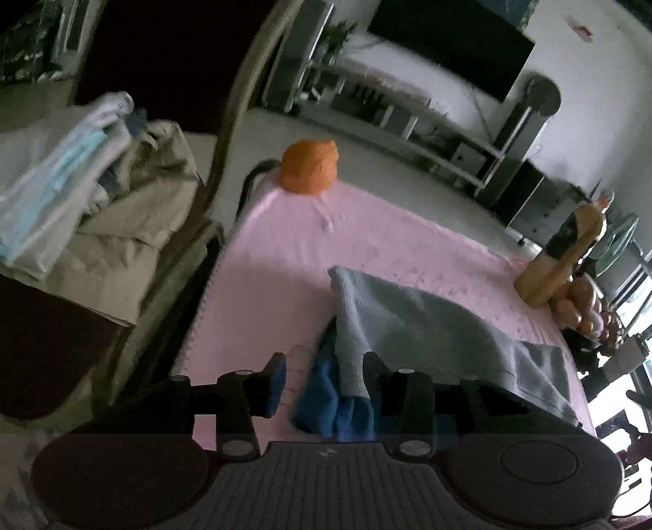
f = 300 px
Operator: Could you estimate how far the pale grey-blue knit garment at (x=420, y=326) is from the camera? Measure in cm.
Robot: Roughly 31.0 centimetres
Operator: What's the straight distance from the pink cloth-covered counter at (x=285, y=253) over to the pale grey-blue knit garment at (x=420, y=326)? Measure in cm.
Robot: Roughly 18.5 centimetres
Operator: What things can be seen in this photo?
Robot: There is a pink-covered table with grey and blue cloths and a round orange object on it, a chair with folded clothes, a TV above a stand with speakers, a fan, and a black gripper.
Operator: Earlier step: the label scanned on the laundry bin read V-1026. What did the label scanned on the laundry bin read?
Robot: V-1026
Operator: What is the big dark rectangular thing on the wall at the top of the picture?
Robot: It is a flat-screen television that looks switched off.
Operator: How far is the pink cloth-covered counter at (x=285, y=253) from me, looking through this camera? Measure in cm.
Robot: Roughly 37.7 centimetres
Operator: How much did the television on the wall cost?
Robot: I can't tell the television's price from a photo.
